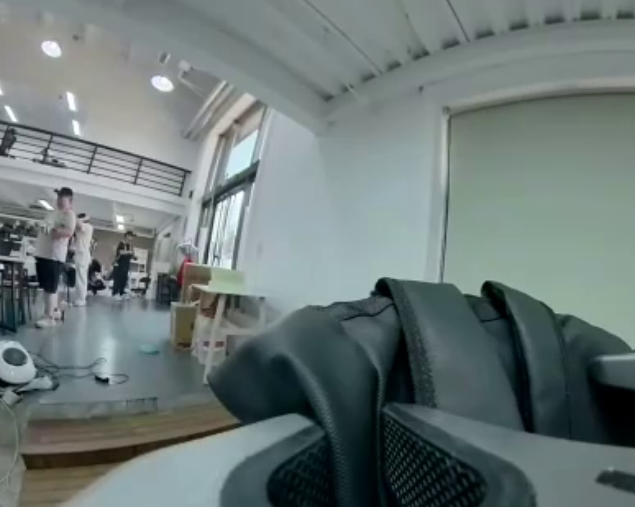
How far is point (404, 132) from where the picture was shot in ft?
5.311

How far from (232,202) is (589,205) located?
4659 mm

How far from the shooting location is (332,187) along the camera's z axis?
2059 millimetres

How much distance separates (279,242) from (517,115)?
7.339 feet

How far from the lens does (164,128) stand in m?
5.544

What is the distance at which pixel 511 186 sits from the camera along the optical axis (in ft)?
3.881

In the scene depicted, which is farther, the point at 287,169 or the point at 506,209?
the point at 287,169

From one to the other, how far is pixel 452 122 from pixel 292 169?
5.183ft

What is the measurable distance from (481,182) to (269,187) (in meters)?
2.204

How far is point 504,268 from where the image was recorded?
1.145 meters

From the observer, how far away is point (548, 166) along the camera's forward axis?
102.5cm

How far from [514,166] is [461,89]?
2.169 ft

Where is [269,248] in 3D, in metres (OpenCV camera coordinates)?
(-0.495, -0.054, 2.617)

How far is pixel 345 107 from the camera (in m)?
1.987

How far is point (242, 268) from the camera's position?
9.973ft

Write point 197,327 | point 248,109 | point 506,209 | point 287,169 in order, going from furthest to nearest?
point 248,109 → point 287,169 → point 197,327 → point 506,209

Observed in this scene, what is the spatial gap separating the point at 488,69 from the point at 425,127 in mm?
588

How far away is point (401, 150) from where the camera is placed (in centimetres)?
161.0

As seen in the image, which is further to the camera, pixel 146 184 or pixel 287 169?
pixel 146 184

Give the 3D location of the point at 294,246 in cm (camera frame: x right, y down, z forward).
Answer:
(-21.2, -6.2, 230.7)

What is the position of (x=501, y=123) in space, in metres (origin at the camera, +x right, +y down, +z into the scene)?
(1.149, -0.902, 1.267)

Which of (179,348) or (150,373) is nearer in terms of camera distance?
(150,373)

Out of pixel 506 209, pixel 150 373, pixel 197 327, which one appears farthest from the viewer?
pixel 197 327
